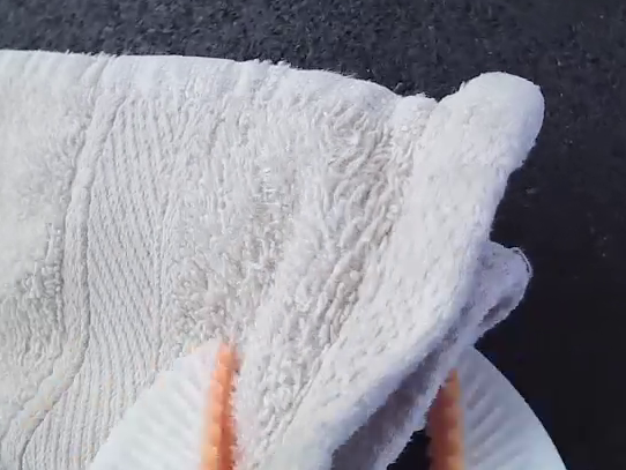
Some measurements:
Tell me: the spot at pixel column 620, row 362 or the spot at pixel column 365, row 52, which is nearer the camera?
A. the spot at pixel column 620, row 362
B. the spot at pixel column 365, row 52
A.
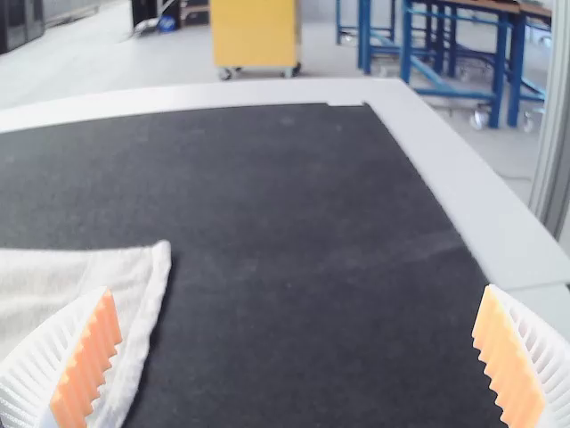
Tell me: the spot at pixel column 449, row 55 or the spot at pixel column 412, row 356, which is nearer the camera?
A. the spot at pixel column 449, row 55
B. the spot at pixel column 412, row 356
B.
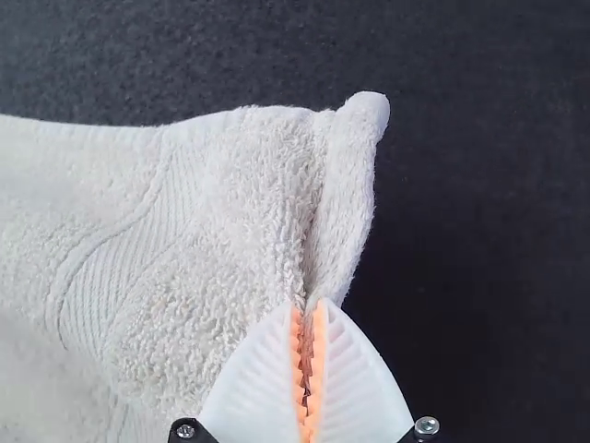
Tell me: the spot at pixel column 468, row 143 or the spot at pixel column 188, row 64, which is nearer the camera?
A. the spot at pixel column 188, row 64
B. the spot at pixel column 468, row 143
B.
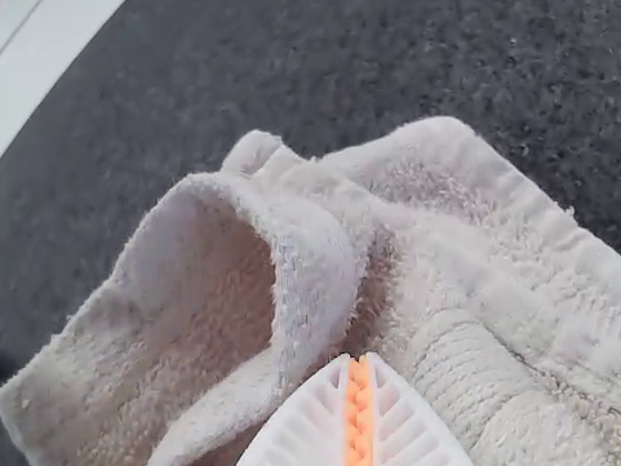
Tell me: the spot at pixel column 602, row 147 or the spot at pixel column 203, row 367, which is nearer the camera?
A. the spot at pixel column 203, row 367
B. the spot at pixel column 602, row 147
A.
